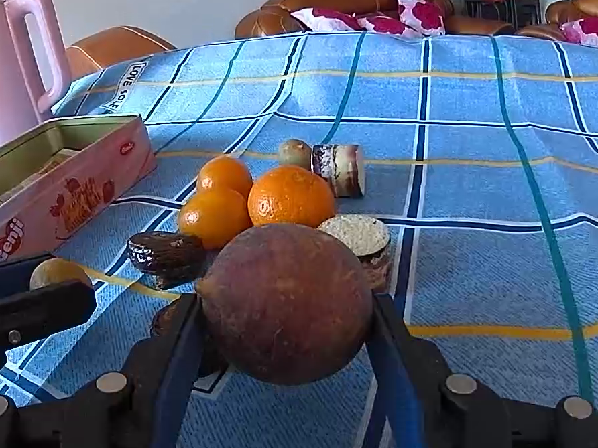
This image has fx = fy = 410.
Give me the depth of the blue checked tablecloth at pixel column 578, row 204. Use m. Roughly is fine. 0.20 m.
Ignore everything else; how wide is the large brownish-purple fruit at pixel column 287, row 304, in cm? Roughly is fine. My estimate is 4 cm.
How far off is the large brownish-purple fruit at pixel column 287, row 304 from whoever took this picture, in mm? Approximately 96 mm.
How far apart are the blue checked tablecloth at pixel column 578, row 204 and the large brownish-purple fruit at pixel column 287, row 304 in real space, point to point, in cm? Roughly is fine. That's roughly 21 cm.
